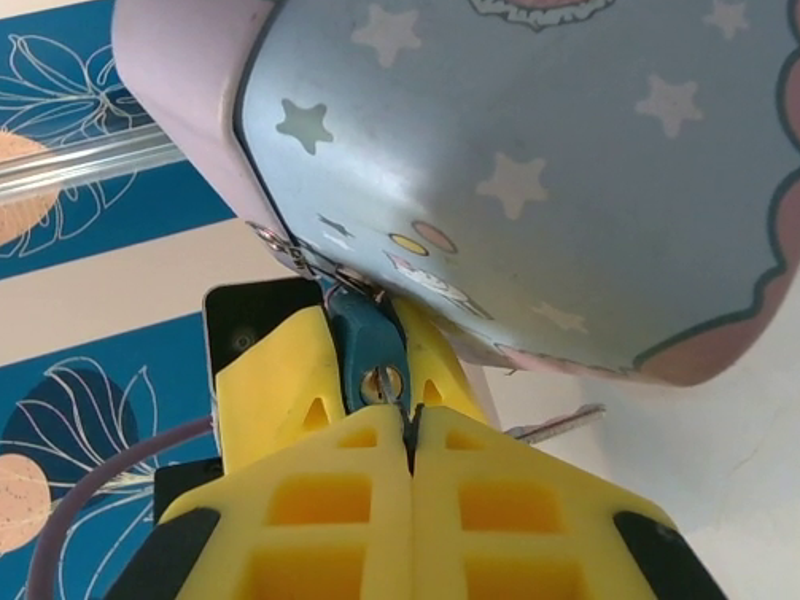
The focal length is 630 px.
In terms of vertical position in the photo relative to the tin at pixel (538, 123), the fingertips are further down.
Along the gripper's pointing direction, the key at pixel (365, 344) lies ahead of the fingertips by 2.2 centimetres.
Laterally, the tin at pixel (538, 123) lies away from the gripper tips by 1.3 centimetres to the right.
